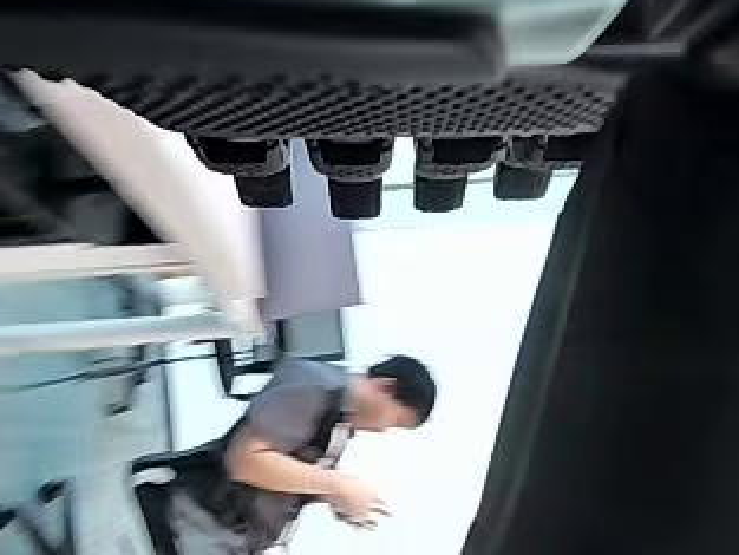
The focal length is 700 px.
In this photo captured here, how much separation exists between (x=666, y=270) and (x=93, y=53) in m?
0.05

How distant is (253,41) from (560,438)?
0.128 ft

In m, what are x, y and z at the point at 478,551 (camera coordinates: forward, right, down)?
(0.065, 0.010, 0.026)

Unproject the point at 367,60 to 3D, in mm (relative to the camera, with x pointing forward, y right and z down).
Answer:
(57, 0, -17)

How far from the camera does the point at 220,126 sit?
0.288ft

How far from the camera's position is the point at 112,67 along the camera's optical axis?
61mm

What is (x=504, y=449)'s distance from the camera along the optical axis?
63 mm

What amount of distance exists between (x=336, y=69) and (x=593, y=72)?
0.068 feet

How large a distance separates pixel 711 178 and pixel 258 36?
0.03 m

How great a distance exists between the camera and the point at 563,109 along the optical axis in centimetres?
7.1

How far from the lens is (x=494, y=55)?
54mm

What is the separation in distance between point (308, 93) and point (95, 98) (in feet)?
0.82

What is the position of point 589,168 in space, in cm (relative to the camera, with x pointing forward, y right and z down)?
(5.8, 1.8, -0.9)

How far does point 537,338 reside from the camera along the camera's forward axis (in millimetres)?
60

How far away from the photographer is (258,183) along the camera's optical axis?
0.450 ft

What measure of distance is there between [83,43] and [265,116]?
0.088 ft

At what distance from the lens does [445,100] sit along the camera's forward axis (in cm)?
6.9

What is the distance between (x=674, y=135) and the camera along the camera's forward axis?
0.05m
